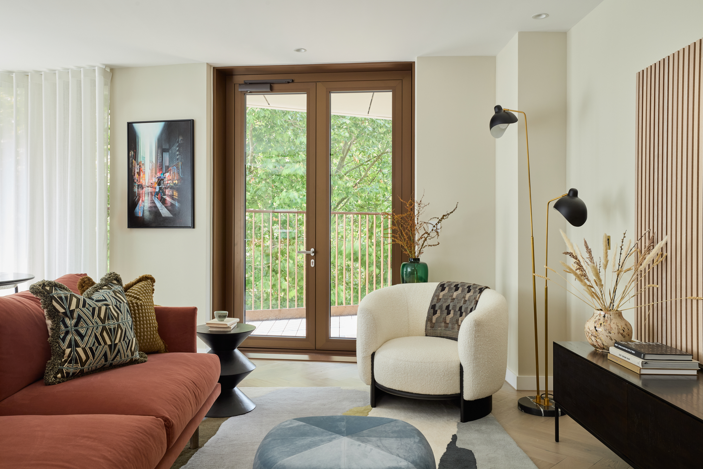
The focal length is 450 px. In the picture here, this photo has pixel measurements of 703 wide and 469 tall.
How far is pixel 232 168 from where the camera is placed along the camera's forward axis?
4.23 m

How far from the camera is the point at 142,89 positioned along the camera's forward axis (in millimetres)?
4066

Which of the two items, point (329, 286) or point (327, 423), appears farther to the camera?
point (329, 286)

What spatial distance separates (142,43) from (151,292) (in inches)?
85.2

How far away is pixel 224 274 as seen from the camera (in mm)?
4270

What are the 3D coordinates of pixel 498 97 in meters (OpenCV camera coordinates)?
(1.22, -1.13, 3.69)

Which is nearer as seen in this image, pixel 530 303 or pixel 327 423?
pixel 327 423

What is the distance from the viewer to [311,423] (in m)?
1.71

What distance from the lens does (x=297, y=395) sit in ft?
10.1

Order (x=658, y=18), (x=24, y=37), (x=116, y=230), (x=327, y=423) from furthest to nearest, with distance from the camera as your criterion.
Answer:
(x=116, y=230), (x=24, y=37), (x=658, y=18), (x=327, y=423)

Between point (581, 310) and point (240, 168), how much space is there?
10.2ft

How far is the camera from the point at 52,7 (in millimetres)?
2922

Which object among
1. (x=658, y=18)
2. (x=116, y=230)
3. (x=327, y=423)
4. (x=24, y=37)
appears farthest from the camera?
(x=116, y=230)

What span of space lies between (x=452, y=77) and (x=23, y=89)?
12.9 feet

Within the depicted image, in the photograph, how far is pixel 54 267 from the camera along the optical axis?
4066 millimetres

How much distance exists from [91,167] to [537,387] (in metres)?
4.03

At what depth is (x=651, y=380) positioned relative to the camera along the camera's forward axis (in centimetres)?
175

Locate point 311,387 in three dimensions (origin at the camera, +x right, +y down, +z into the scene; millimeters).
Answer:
(-292, 1113, 3236)

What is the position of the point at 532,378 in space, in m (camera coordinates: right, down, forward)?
(1.32, 1.05, 3.26)

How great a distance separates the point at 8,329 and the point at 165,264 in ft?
7.48

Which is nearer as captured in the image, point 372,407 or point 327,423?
point 327,423

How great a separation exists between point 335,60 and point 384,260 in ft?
6.06

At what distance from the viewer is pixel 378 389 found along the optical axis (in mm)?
2914
